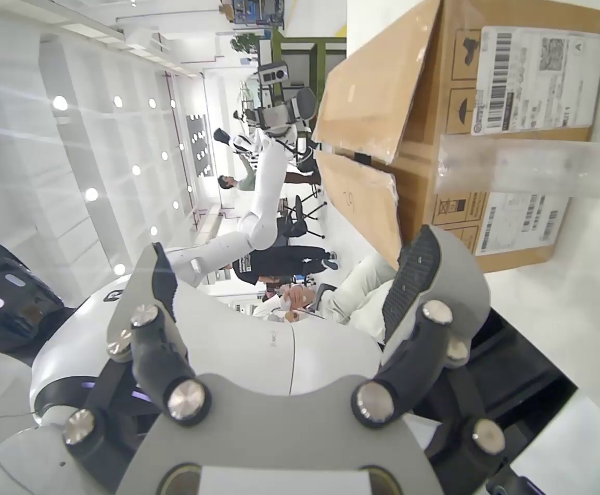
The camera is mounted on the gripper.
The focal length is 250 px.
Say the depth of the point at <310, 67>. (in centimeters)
approximately 182.8 cm
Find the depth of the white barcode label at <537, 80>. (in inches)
approximately 6.9 in
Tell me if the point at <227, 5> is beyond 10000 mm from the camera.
no
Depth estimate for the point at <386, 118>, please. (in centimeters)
approximately 21.8 cm
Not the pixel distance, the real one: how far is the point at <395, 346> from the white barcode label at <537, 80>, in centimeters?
approximately 24.6 cm
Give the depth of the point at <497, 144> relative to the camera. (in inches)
approximately 7.7 in
